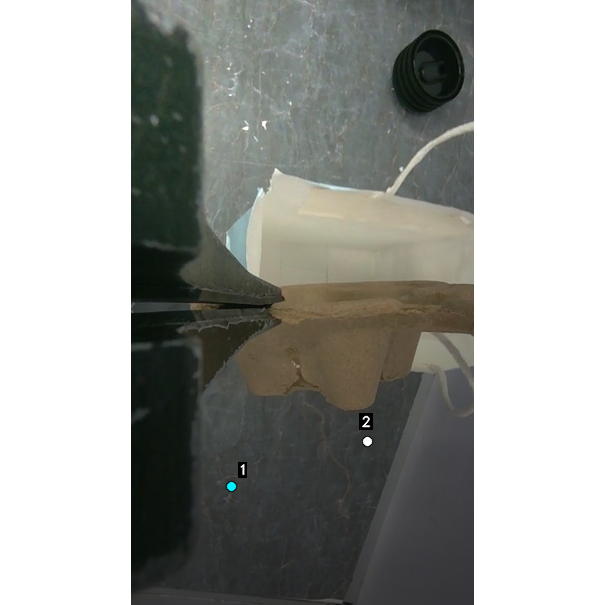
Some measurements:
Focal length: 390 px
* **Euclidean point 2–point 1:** 20.2 cm
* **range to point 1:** 51.7 cm
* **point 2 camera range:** 57.2 cm
